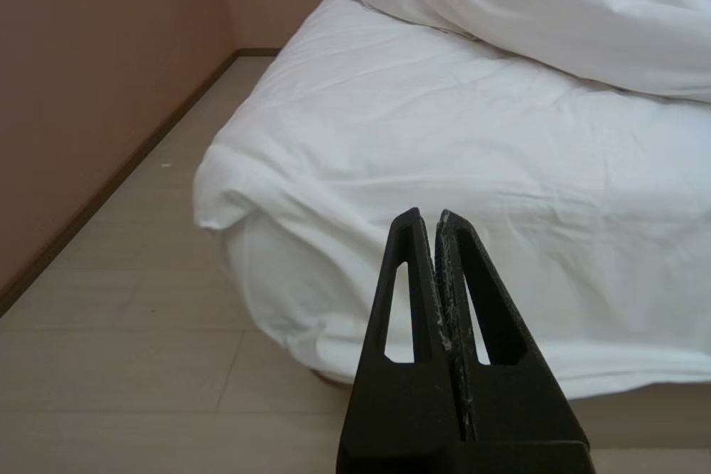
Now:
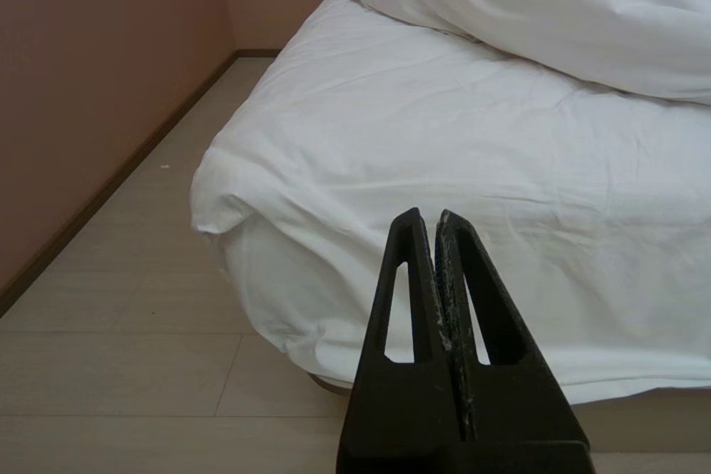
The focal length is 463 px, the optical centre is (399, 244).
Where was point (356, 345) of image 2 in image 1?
[356, 341]
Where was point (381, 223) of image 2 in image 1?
[380, 218]
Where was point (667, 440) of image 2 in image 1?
[665, 435]
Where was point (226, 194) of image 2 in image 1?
[228, 189]
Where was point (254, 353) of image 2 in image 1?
[254, 350]
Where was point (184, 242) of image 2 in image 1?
[185, 240]
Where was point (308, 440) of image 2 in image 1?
[308, 435]
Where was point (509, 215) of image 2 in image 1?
[507, 211]
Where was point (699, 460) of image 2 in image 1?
[696, 455]
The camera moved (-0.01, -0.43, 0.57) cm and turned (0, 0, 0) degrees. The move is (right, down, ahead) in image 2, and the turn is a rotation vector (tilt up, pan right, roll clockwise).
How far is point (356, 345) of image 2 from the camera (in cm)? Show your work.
In image 1: (356, 341)
Lens distortion: small
With the camera's turn undone = (356, 341) rotated by (0, 0, 0) degrees = (356, 341)
Disparity in y = 341 - 345 = -4 px, too small to triangulate
Estimated depth ≈ 52.0 cm
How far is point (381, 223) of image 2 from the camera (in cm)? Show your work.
In image 1: (380, 218)
Lens distortion: small
With the camera's turn undone = (380, 218) rotated by (0, 0, 0) degrees = (380, 218)
Disparity in y = 218 - 223 = -5 px, too small to triangulate
Estimated depth ≈ 44.6 cm
